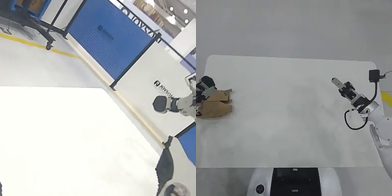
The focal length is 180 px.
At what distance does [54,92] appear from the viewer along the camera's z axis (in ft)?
1.962

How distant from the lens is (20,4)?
274.2 centimetres

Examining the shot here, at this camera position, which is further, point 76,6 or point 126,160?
point 76,6

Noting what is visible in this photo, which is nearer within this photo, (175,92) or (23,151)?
(23,151)

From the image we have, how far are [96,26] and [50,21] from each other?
2.888ft

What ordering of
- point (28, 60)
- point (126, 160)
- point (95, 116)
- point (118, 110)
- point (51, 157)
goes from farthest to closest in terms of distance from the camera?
point (28, 60)
point (118, 110)
point (95, 116)
point (126, 160)
point (51, 157)

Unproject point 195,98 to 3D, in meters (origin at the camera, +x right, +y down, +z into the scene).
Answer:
(0.274, 0.001, 0.550)

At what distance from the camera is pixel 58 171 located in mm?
353

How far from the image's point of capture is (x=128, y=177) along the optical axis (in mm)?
540

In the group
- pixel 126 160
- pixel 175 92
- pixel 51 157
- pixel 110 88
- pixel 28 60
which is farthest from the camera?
pixel 110 88

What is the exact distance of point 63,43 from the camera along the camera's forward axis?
12.001ft

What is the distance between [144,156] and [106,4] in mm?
3480

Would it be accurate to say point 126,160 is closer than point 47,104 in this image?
No

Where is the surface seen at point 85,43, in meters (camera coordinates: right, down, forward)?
(-0.260, -1.069, 3.892)

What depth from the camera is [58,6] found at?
11.113 ft

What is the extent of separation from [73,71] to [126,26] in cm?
137.3

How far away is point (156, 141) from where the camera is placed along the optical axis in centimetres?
320.8

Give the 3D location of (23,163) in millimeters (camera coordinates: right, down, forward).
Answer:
(-133, 115, 305)

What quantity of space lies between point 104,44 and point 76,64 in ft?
2.573

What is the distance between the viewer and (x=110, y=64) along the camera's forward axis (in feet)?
12.017

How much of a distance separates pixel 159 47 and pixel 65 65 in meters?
1.594

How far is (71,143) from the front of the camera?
17.97 inches

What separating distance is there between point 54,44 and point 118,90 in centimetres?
143.1
